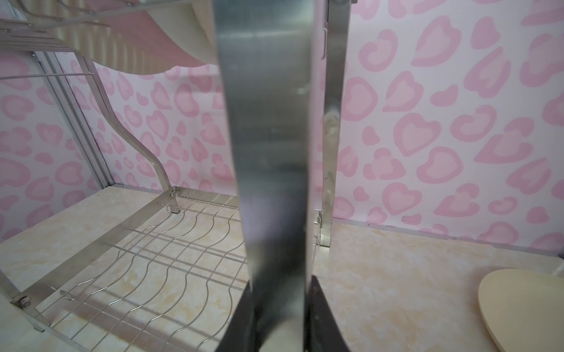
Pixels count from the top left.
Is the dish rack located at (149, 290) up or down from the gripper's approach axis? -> down
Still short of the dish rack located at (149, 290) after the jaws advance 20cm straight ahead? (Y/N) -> N
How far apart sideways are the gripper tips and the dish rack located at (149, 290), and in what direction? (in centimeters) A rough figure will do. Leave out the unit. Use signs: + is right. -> -22
